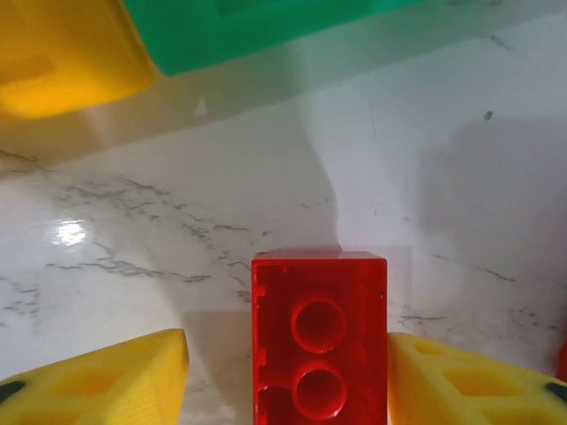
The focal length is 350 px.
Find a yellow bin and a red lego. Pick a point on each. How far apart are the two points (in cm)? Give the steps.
Yellow bin: at (73, 55), depth ≈ 6.5 cm
Red lego: at (320, 343), depth ≈ 8.1 cm
Offset across the image ≈ 7.7 cm
Depth offset = 8.1 − 6.5 = 1.6 cm
Distance = √(offset across the image² + depth offset²) = √(7.7² + 1.6²) = 7.9 cm
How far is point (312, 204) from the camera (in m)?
0.103
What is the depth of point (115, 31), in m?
0.063
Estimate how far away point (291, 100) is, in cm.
10.3
